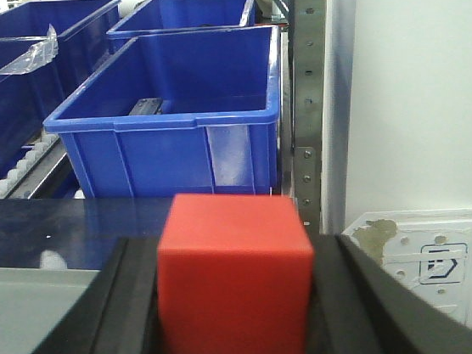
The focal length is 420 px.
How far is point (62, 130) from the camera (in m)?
0.617
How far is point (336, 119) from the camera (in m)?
0.889
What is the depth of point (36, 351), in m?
0.070
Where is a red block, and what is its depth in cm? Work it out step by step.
Location: (235, 253)
Edges: (158, 281), (310, 281)
Apparent size = 310 - 158 = 152 px
True size ≈ 3.1 cm
Depth = focal length · true size / apparent size = 420 · 3.1 / 152 = 8.6 cm
